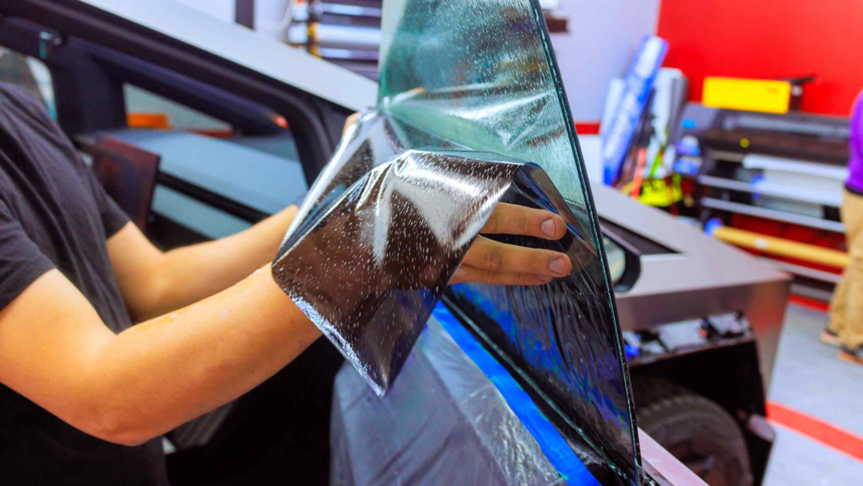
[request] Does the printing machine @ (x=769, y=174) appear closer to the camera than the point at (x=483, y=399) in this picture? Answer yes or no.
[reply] No
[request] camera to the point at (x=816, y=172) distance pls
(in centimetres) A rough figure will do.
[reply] The depth is 402 centimetres.
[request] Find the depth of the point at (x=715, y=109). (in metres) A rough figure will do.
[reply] Close to 4.74 metres.
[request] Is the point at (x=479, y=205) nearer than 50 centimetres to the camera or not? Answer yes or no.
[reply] No
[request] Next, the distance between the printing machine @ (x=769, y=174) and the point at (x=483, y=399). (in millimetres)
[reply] About 3780 millimetres.
